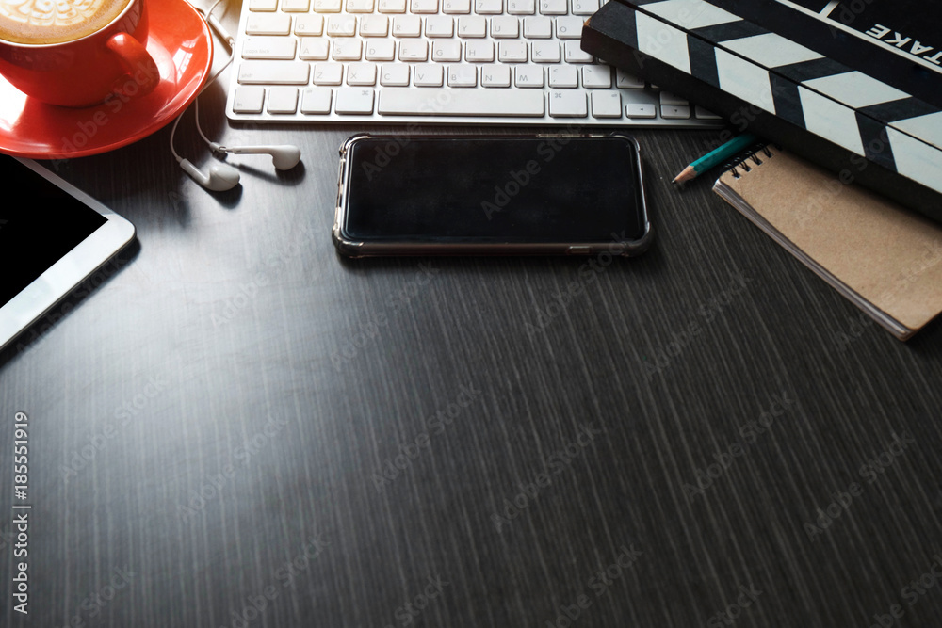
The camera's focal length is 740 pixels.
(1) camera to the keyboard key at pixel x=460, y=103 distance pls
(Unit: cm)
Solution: 38.4 cm
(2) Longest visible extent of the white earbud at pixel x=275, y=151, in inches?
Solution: 1.8 in
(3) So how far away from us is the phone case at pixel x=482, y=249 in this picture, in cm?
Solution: 34.8 cm
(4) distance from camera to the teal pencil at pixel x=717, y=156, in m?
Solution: 0.370 m
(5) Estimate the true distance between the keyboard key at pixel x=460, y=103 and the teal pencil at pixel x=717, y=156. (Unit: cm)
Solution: 13.3 cm
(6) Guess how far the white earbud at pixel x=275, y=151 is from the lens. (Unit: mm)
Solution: 368 mm
